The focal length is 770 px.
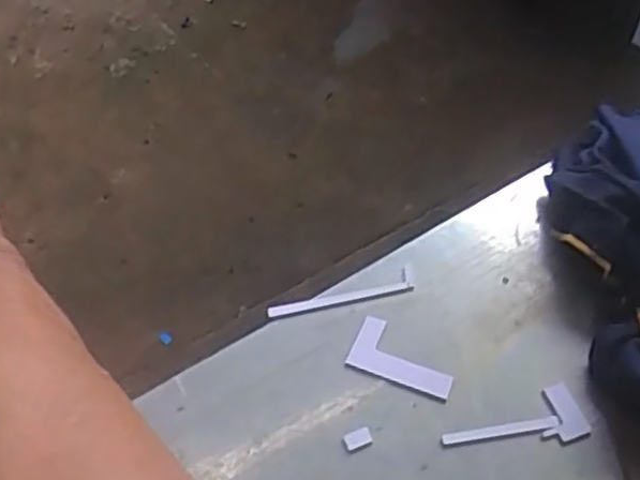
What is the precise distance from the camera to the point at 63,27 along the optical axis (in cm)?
228.0

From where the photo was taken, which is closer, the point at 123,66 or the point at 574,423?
the point at 574,423

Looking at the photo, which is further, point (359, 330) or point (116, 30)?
point (116, 30)

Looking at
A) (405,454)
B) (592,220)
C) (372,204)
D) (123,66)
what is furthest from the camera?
(123,66)

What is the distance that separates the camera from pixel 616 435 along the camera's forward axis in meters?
0.556

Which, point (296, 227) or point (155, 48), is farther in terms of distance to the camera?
point (155, 48)

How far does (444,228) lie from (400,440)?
0.201 metres

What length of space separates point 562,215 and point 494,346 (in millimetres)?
128

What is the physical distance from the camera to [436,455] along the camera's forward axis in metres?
0.557

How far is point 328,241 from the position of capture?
1.634 m

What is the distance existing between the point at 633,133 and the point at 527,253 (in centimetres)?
16.1

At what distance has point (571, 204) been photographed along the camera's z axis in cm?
64.4

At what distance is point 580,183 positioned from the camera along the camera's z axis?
654 mm

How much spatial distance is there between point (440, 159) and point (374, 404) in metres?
1.234

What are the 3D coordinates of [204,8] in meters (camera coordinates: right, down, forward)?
(-0.342, -0.686, 2.281)

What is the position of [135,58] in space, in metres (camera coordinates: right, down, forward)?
(-0.510, -0.503, 2.138)

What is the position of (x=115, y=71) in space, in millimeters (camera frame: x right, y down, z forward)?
(-568, -468, 2145)

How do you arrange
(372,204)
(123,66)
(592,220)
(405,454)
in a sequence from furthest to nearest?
(123,66) → (372,204) → (592,220) → (405,454)

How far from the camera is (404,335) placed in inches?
24.53

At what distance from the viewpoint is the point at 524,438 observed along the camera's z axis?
563 mm

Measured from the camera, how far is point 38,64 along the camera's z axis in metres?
2.247

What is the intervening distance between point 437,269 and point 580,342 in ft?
0.429

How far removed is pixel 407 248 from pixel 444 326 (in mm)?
80
